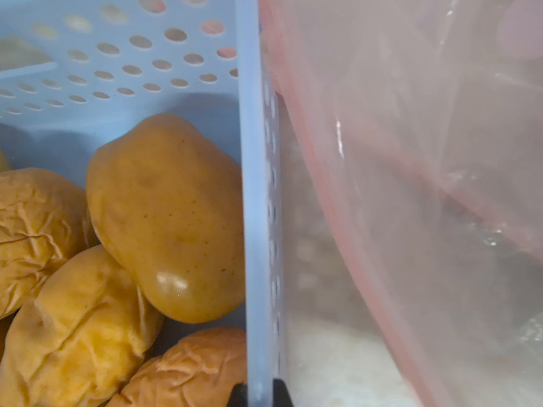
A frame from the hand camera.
(1) Which side of the image centre is crowded by the blue basket at 119,36, left or right?
Solution: Left
(2) A person stands in front of the camera, facing it. Which of their hands, left or right, is nearer to the blue basket at 119,36?
Solution: Right
